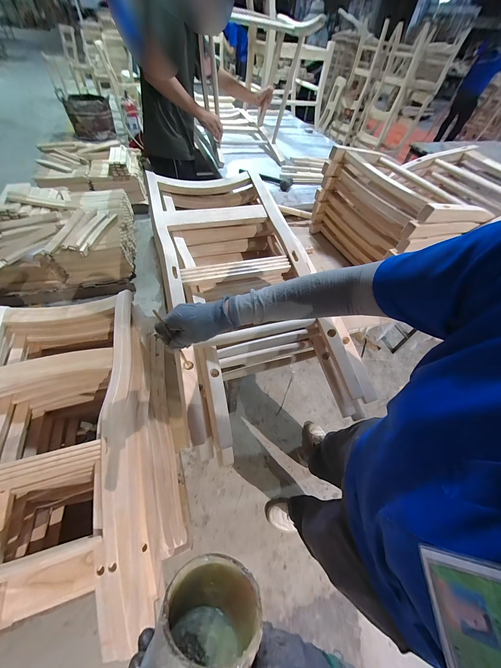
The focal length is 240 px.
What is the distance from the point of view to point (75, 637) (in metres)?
0.843

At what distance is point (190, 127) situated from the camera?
1402 mm

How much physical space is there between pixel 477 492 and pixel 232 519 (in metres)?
1.131

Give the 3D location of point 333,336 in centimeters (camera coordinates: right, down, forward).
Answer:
(19.5, 0.6, 55.2)

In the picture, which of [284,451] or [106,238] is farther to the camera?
[106,238]

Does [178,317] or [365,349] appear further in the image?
[365,349]

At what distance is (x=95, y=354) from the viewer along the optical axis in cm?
76.6

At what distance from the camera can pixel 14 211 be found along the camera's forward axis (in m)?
1.738

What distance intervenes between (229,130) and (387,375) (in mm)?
2044

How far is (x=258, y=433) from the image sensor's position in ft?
4.035

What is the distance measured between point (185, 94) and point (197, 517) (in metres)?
2.048

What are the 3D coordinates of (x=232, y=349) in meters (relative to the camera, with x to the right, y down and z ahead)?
(-0.044, 0.036, 0.561)

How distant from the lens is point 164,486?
0.822 meters

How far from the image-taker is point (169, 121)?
134.2 centimetres

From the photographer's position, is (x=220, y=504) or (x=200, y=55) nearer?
(x=220, y=504)

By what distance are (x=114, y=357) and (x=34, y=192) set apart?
2.259m

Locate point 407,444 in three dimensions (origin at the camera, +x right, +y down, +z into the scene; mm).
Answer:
(163, 115, 245)

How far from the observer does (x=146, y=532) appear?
609mm

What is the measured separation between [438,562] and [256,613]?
15.0 cm

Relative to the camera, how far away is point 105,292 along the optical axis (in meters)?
1.803

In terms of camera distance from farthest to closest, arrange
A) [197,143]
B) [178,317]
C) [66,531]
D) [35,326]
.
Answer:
[197,143] → [66,531] → [35,326] → [178,317]

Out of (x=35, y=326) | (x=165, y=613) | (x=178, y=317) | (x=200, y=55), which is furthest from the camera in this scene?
(x=200, y=55)

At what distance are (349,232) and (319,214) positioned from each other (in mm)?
181
